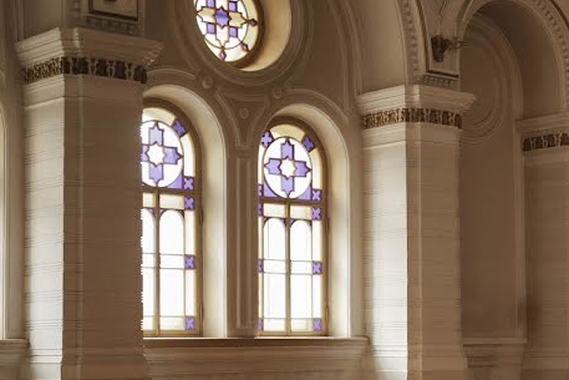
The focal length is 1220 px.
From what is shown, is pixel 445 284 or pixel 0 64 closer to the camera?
pixel 0 64

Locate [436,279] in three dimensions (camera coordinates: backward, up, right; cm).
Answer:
(-1578, -117, 198)

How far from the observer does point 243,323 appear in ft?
49.1

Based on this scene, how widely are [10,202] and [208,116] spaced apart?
2.95 m

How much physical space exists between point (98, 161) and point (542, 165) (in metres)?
7.53

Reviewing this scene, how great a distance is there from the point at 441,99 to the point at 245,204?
9.73 ft

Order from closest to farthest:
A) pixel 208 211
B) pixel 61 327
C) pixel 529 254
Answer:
pixel 61 327 → pixel 208 211 → pixel 529 254

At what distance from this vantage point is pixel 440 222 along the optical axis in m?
15.9

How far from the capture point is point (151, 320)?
1453cm

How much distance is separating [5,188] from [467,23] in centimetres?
676

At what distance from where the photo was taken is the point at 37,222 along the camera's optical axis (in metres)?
13.0

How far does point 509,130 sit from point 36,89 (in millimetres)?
7735

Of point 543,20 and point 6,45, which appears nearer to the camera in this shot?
point 6,45

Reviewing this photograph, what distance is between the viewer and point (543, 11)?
1738 cm

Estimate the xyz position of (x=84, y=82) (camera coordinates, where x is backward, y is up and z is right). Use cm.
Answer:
(-1272, 110, -208)

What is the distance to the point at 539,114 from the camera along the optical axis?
1780 centimetres

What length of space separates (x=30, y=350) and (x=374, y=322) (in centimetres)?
493

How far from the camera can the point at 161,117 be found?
14923 mm

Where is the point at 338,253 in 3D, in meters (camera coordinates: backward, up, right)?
(-16.27, -0.85, 0.72)

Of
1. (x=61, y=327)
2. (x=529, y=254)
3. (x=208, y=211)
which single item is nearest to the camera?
(x=61, y=327)

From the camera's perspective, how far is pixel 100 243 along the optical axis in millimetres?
12743

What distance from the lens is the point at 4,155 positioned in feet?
43.4

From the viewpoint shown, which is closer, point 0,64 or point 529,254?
point 0,64
